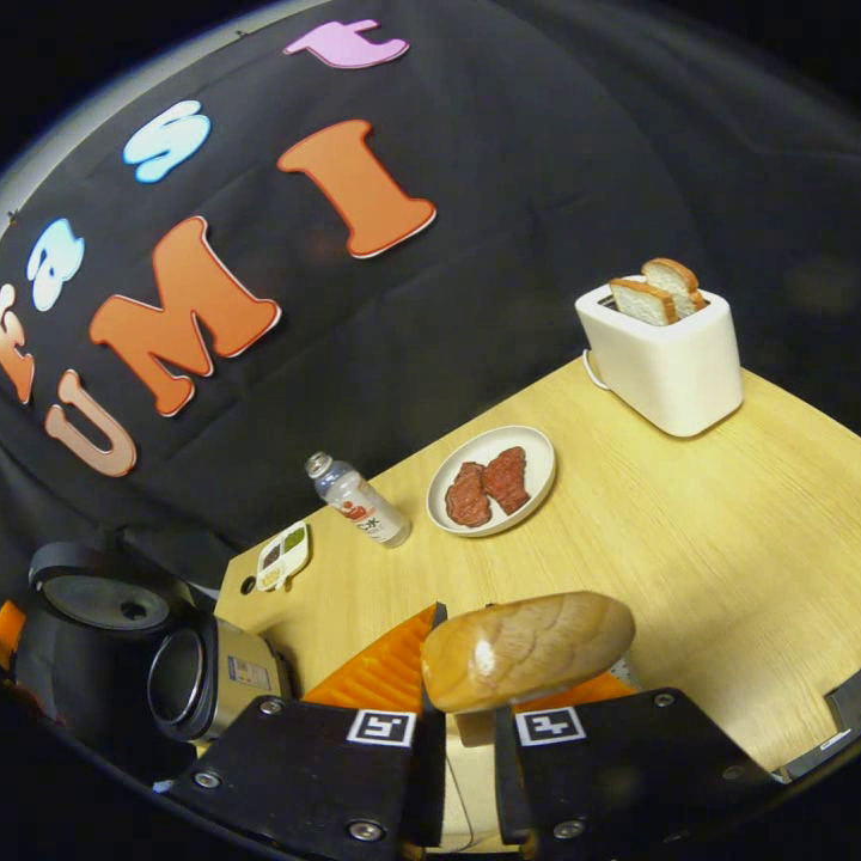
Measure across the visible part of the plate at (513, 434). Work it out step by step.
True span ~ 20.7 cm
Edges: (429, 517), (552, 449)
Apparent span = sqrt((552 - 429)**2 + (517 - 449)**2) = 141 px
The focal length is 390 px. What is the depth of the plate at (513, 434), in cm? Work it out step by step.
Distance = focal length * true span / apparent span = 390 * 20.7 / 141 = 57.3 cm
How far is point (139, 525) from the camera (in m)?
0.745
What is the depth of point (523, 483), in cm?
51.1
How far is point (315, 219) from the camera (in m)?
0.507
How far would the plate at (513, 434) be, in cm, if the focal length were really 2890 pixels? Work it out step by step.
Distance = focal length * true span / apparent span = 2890 * 20.7 / 141 = 424.3 cm
